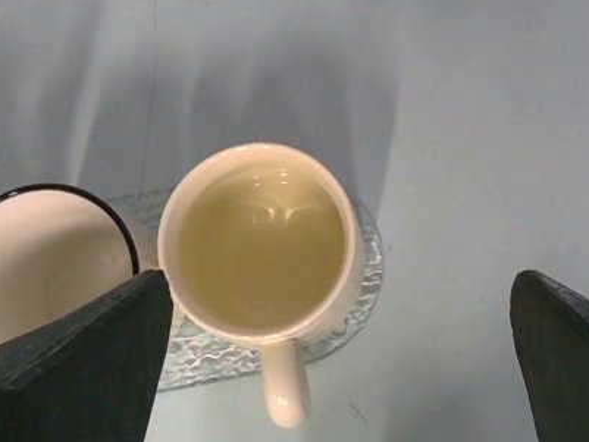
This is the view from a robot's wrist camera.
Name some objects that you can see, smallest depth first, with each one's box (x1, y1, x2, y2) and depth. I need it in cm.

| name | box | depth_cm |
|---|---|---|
| gray coaster tray | [109, 189, 383, 392] | 35.7 |
| cream mug | [157, 142, 364, 427] | 36.0 |

